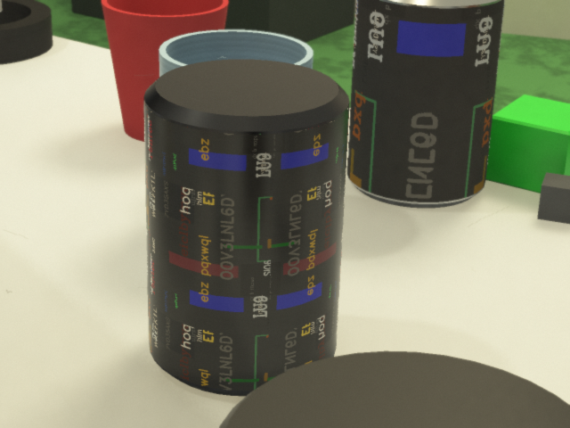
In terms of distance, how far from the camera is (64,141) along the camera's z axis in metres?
0.675

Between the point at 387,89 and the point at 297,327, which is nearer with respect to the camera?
the point at 297,327

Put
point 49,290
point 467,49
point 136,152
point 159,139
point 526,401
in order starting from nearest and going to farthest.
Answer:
point 526,401 → point 159,139 → point 49,290 → point 467,49 → point 136,152

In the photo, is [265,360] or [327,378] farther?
[265,360]

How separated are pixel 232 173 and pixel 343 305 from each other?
5.02 inches

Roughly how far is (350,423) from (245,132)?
0.586ft

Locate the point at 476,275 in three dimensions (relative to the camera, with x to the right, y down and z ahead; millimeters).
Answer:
(87, 28, 534)

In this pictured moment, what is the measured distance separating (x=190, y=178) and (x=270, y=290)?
0.162 ft

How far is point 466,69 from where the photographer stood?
571mm

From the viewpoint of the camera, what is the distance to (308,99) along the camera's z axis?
0.410 meters

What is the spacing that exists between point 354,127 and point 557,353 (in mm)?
183

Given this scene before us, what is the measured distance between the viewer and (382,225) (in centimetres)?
58.2

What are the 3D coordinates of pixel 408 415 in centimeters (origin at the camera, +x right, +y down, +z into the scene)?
(2.4, 4.0, 23.0)

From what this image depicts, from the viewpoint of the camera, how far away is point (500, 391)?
0.239 metres

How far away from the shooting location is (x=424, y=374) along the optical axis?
244 mm

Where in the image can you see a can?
(243,220)

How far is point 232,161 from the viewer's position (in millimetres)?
395

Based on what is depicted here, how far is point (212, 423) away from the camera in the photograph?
420 millimetres
